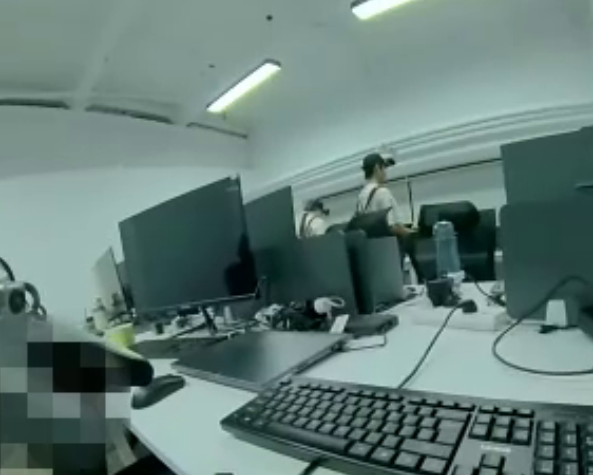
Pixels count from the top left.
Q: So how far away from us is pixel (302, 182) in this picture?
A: Seen from the camera, pixel (302, 182) lies at a depth of 464 centimetres.
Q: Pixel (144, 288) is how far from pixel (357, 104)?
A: The real-world distance between pixel (357, 104) and pixel (144, 288) is approximately 349 centimetres.
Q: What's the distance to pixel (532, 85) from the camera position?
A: Along the camera's viewing axis, pixel (532, 85) is 251 centimetres out.
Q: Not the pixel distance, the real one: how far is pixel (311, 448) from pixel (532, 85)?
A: The distance from pixel (311, 448) to pixel (532, 85) is 358 centimetres.
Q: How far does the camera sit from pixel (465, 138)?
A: Relative to the camera, pixel (465, 138) sits at a depth of 308 centimetres.
